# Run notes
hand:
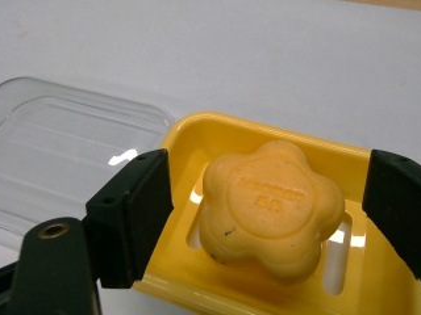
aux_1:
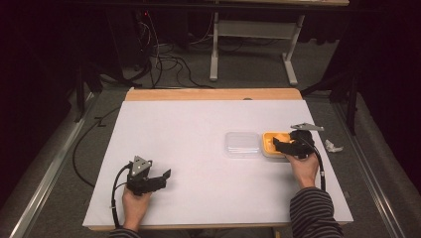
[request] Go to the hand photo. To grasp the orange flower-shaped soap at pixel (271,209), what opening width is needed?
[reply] about 6.0 centimeters
